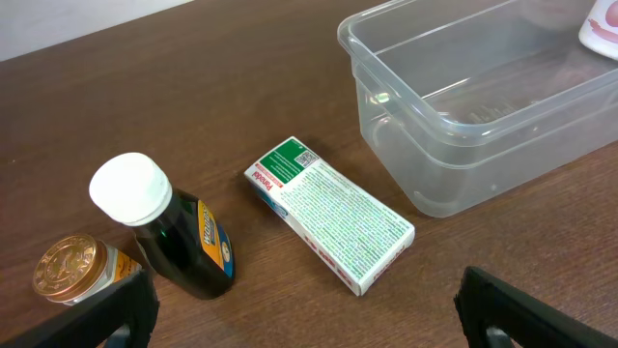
With respect to the bottle @ <183, 241>, does a leftward slide of the gripper in the camera image move it away from it or toward it? Answer: toward it
During a right-to-left gripper sweep in the camera's view, is the white cap @ <129, 183> reached after or before the gripper's present spot? Answer: after
If the image is read out row by row starting from the top, is the white cap @ <129, 183> reached after the bottle @ <183, 241>? Answer: no
